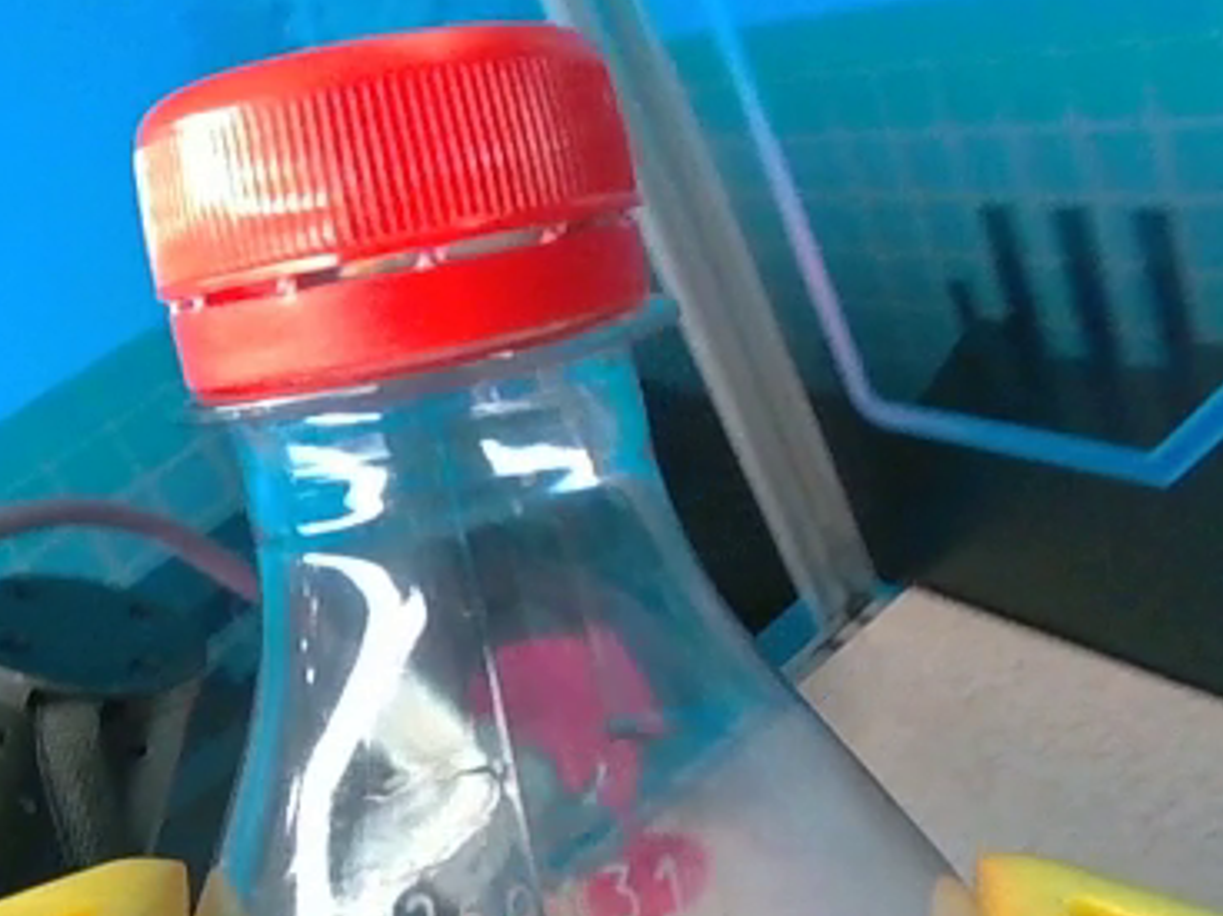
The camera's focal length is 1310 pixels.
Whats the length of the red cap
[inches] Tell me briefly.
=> Roughly 1.3 inches at its longest.
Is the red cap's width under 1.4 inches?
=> yes
